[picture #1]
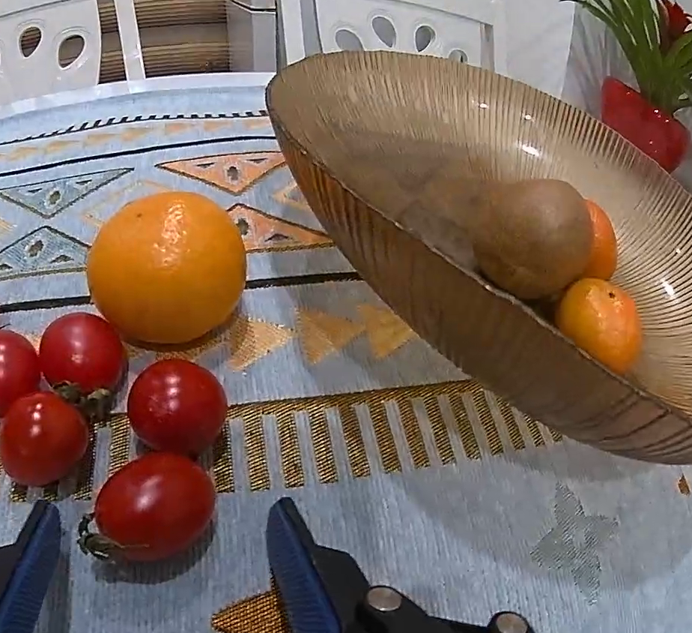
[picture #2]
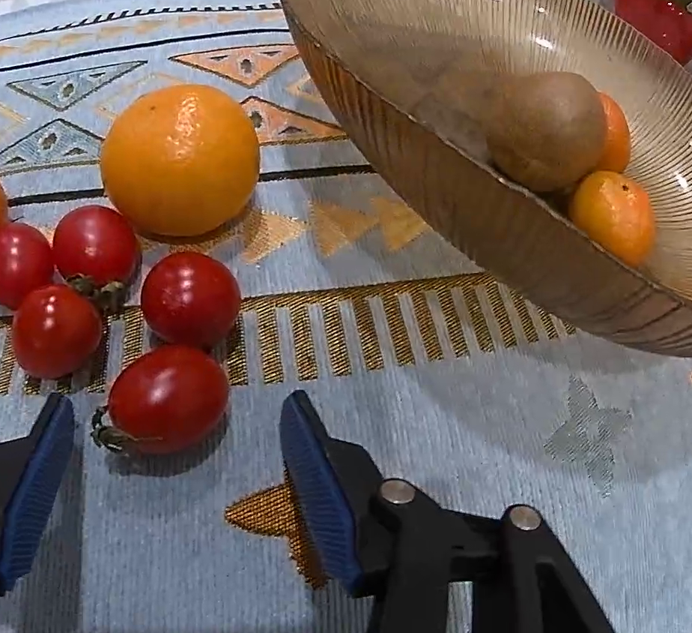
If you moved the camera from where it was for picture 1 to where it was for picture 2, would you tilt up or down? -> down
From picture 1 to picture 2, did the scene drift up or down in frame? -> up
